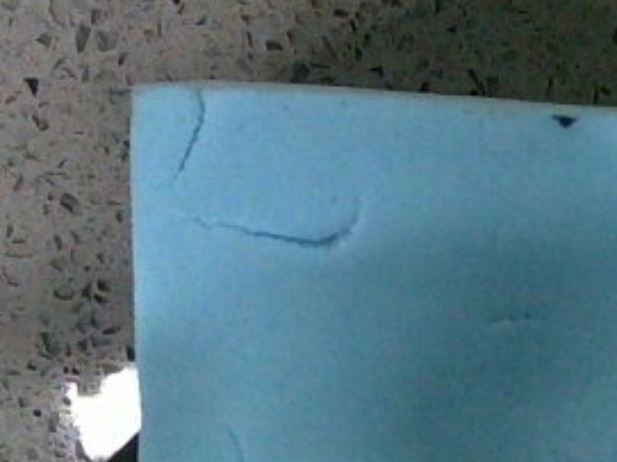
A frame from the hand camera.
[request] Could you estimate how much farther pixel (354, 21) is from the camera than pixel (206, 429)?
[reply] 51mm
[request] How far off is pixel (438, 67) from whoever took this picture?
[reply] 118mm
[request] Looking at this photo, what's the depth of pixel (17, 44)?
[reply] 120mm
[request] Tell me which of pixel (347, 415) and pixel (94, 301) sits nearer to the lens.
[reply] pixel (347, 415)
[request] Under 60mm from the camera, pixel (235, 19)? Reply YES or NO.
[reply] NO
[request] Q: distance between pixel (438, 67) and pixel (235, 19)?
[reply] 27mm
